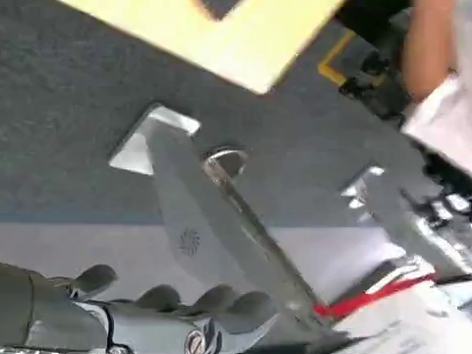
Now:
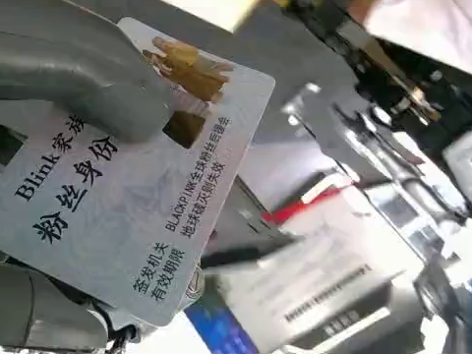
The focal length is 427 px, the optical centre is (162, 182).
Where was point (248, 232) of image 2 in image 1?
[299, 328]
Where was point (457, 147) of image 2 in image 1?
out of view
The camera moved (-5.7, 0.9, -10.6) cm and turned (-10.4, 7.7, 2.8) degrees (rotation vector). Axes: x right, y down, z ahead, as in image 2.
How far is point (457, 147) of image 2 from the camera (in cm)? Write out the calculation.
Same point in image 1: out of view, so can't triangulate
Depth ≈ 185.8 cm
